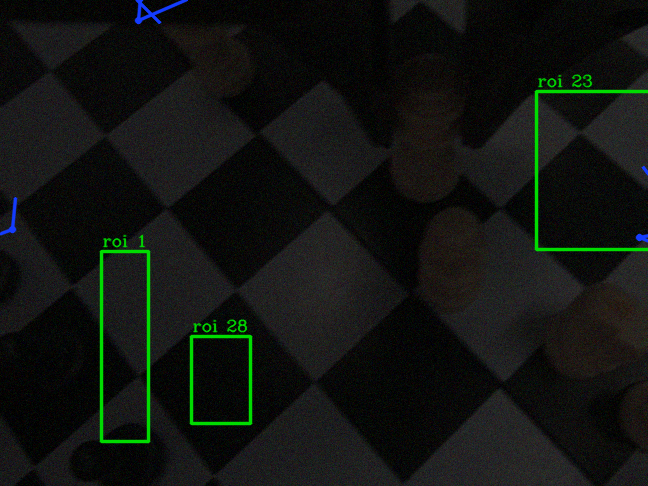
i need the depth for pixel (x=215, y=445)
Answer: 0.153 m
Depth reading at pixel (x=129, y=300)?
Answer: 0.168 m
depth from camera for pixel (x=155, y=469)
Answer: 0.151 m
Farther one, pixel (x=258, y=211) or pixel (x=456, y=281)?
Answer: pixel (x=258, y=211)
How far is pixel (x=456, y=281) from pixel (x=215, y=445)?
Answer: 0.070 m
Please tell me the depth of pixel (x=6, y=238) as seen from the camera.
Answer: 0.180 m
